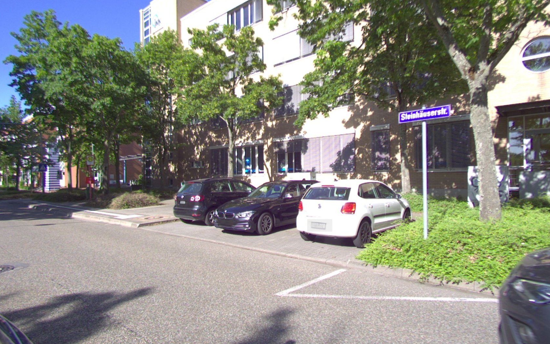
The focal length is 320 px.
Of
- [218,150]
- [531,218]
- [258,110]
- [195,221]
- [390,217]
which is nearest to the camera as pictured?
[531,218]

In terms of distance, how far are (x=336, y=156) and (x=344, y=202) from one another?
13555 millimetres

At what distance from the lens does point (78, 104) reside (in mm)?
18824

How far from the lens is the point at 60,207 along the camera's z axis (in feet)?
65.6

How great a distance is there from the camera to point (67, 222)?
14096 mm

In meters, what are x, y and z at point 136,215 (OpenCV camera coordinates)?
(-6.04, 1.86, 14.15)

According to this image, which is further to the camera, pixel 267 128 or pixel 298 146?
pixel 267 128

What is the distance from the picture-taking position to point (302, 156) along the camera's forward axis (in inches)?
867

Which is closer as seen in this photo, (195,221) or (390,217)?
(390,217)

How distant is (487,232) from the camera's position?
5.11 metres

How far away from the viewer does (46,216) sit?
16757 mm

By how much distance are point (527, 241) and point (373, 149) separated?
14.2m

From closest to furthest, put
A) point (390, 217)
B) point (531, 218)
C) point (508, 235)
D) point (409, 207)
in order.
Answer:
point (508, 235), point (531, 218), point (390, 217), point (409, 207)

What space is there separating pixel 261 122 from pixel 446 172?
43.4ft

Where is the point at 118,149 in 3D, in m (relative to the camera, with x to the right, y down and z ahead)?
(-15.10, -2.09, 31.32)

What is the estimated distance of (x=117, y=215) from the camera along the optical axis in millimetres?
14719

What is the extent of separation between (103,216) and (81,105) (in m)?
7.66

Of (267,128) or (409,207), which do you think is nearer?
(409,207)

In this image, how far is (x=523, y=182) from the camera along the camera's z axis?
12.9 metres

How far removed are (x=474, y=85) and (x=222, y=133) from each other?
22.7m

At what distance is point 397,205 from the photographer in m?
8.22

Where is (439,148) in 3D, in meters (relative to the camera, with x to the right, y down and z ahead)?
(8.46, -1.16, 16.74)

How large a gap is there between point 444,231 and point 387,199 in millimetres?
2438
